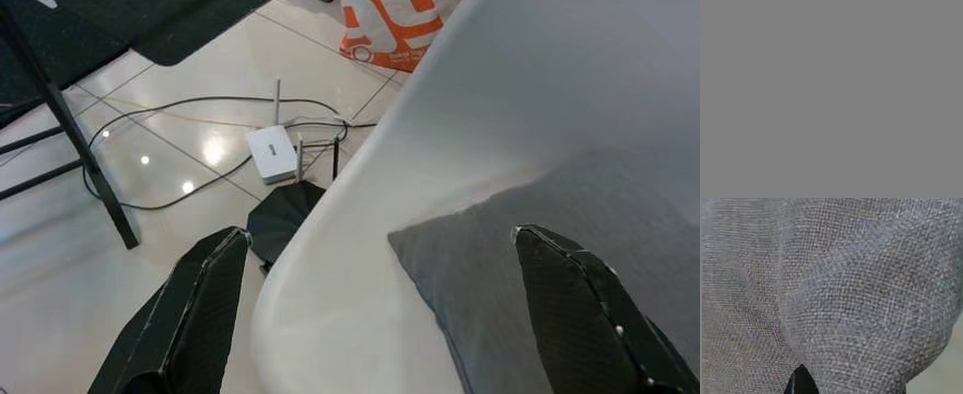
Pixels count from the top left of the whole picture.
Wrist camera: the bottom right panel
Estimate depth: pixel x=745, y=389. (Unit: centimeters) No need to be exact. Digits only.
12
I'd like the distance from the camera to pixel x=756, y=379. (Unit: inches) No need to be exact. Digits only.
5
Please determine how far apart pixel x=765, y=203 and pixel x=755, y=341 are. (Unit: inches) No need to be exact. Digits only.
2
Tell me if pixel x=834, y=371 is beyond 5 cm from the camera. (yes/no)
yes
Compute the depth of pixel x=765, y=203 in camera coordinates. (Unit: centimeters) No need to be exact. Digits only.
13
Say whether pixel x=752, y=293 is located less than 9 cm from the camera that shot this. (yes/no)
no
